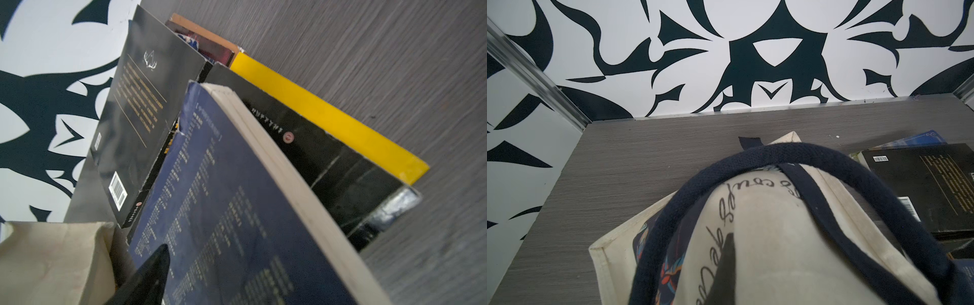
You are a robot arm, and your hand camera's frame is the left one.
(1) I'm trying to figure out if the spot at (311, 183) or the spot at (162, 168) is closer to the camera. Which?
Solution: The spot at (311, 183).
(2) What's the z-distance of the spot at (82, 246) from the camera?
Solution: 281mm.
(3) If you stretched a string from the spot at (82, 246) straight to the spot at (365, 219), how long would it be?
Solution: 389mm.
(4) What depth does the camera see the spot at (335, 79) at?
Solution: 131mm.
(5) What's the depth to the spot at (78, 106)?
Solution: 415mm.
